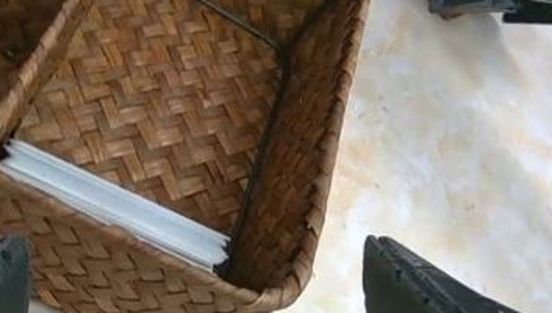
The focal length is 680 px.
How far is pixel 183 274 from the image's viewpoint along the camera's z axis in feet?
0.67

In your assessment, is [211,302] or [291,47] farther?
[291,47]

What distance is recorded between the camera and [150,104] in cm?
31.8

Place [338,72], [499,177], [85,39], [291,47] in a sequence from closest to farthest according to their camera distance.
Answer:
[338,72] < [85,39] < [291,47] < [499,177]

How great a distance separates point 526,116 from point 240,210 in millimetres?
248

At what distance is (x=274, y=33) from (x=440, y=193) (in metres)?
0.13

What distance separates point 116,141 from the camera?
0.30m

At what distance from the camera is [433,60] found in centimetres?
45.1

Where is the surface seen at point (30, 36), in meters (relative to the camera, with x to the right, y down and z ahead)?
(-0.103, -0.050, 0.273)

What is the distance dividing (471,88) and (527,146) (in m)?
0.05

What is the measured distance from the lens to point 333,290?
326 mm

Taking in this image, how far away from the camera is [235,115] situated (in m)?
0.34

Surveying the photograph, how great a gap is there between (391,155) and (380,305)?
25.8cm

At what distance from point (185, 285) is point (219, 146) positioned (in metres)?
0.13

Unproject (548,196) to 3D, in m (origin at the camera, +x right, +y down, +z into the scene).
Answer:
(0.169, 0.025, 0.448)

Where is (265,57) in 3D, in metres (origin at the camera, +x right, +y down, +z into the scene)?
(-0.007, -0.054, 0.371)

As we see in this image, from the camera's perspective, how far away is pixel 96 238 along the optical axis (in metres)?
0.20

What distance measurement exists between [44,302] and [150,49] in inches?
5.47

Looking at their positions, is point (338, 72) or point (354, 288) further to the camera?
point (354, 288)

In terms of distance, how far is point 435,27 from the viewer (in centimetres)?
46.9

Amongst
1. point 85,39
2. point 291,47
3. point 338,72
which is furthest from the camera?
point 291,47

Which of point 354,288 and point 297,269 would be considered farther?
point 354,288

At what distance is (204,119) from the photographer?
33.1 centimetres
